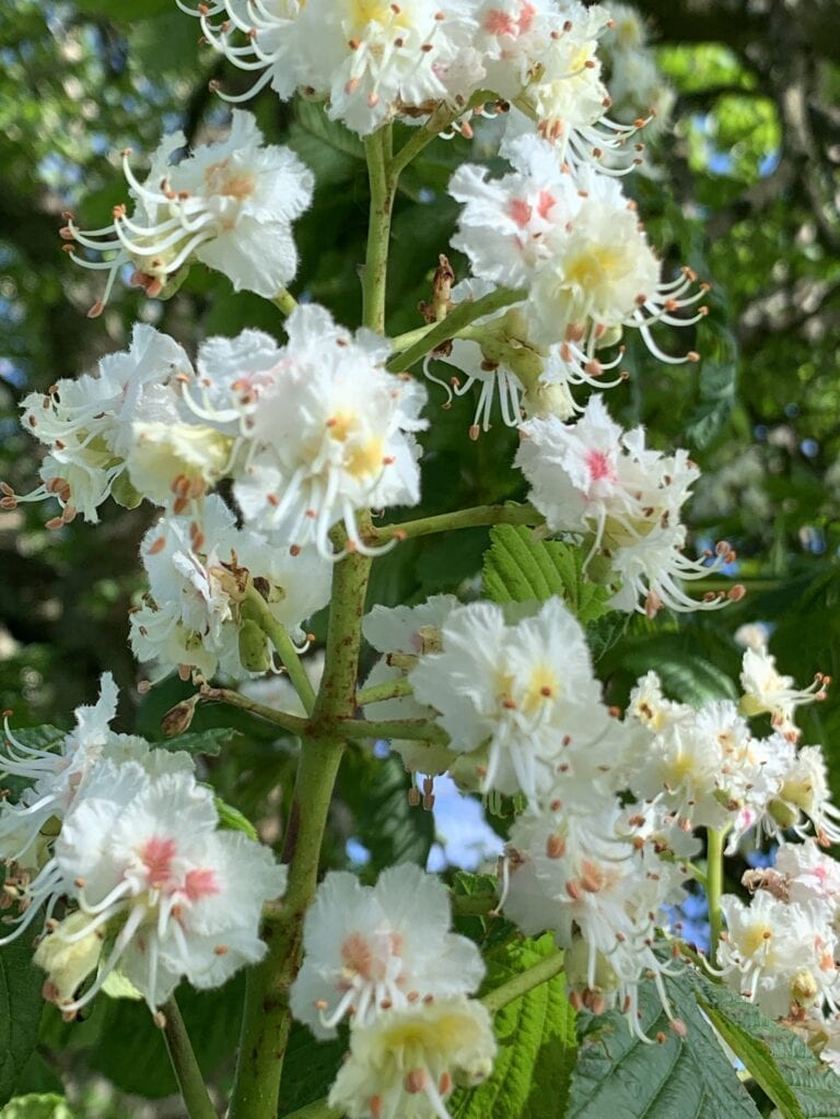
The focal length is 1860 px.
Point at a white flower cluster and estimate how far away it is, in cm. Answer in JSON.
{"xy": [205, 215], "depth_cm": 27.2}
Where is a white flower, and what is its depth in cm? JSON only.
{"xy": [330, 436], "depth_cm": 24.6}
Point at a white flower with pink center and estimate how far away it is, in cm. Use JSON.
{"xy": [159, 883], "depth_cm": 24.8}
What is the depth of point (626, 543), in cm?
27.4
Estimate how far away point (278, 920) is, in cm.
26.3
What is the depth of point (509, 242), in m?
0.263
